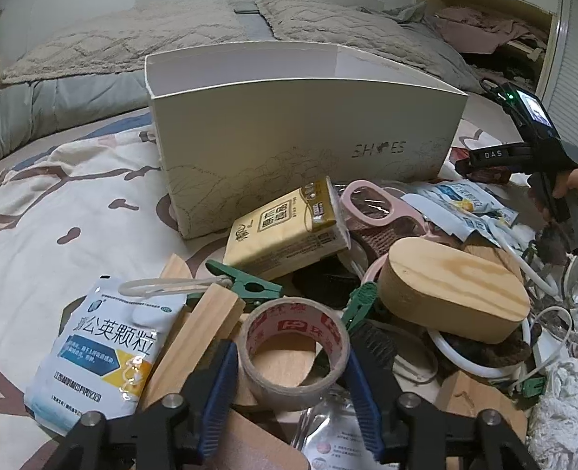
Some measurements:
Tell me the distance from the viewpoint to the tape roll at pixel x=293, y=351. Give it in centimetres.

12.7

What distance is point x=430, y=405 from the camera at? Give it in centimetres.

6.5

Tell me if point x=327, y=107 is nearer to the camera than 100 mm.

no

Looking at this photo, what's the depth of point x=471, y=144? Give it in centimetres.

44.0

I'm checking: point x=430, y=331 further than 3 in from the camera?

yes

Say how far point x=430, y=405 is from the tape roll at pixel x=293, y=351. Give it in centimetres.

7.4

